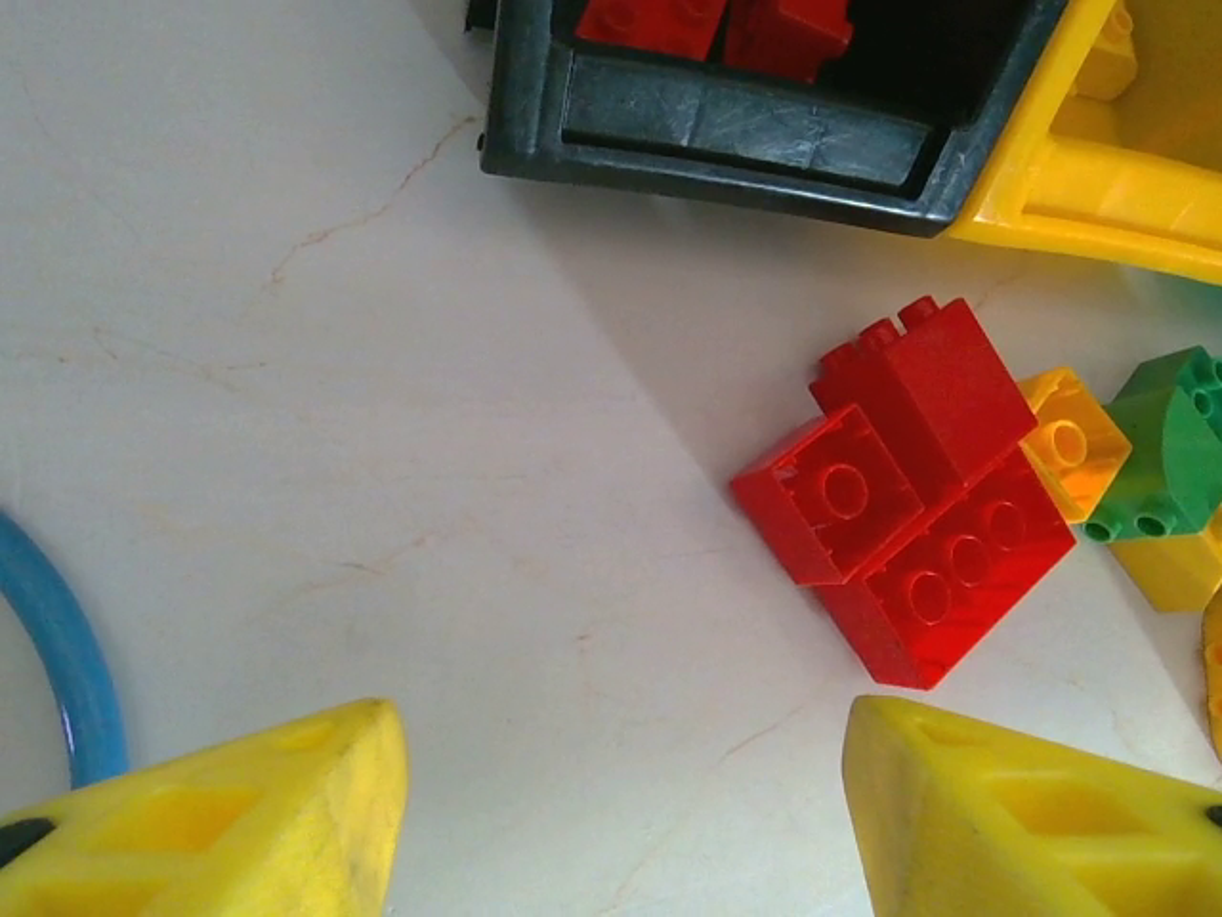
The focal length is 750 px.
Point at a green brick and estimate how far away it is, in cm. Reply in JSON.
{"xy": [1165, 491], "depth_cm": 20.1}
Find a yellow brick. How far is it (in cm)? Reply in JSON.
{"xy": [1079, 449], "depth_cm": 20.5}
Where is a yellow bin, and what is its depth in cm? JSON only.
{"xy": [1104, 167], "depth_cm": 19.4}
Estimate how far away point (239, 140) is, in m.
0.166
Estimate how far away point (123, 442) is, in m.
0.148
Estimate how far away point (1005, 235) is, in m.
0.197
